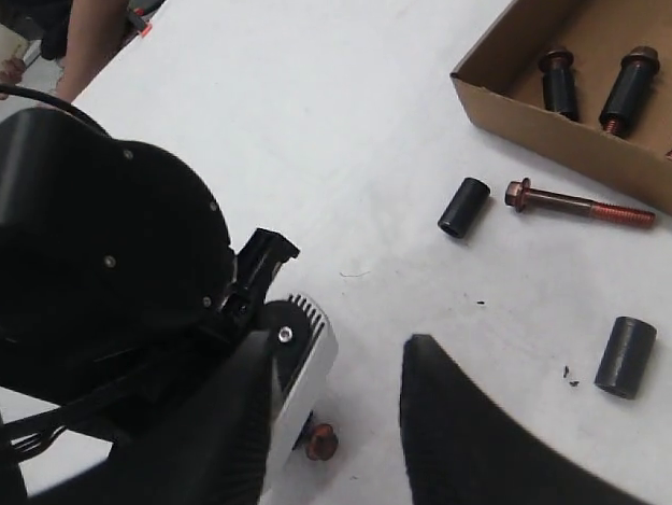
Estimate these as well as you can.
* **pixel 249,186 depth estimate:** 42.1 cm
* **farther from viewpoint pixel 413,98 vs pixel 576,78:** Pixel 413,98
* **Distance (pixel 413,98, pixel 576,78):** 10.8 cm
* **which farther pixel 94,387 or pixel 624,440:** Pixel 624,440
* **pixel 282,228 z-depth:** 38.6 cm
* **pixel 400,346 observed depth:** 30.6 cm
